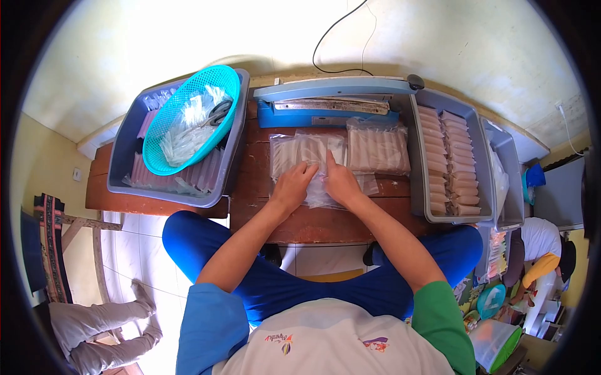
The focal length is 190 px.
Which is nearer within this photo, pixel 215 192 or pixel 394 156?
pixel 215 192

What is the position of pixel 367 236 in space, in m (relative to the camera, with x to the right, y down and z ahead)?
(0.173, 0.113, 0.494)

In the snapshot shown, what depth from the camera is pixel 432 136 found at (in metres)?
0.444

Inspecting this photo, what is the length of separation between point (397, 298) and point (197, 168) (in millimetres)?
639

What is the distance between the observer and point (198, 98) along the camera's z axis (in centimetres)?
41.5

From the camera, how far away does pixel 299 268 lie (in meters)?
0.746

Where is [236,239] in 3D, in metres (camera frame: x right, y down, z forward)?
(-0.134, 0.089, 0.360)

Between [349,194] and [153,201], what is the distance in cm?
60.4

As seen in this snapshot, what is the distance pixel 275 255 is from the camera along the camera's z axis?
0.696 m

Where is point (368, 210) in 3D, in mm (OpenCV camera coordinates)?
(134, 31, 379)

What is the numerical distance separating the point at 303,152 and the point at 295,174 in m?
0.100

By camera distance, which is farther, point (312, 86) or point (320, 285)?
point (320, 285)

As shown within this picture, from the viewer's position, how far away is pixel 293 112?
0.471m

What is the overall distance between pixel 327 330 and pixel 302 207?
1.029 feet

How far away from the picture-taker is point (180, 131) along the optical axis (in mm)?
450

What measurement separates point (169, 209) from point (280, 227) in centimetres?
36.6

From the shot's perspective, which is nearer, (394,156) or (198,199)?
(198,199)

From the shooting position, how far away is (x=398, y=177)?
504 mm

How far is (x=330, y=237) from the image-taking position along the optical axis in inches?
19.18

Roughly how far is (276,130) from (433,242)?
1.797 feet

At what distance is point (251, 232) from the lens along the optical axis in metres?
0.372
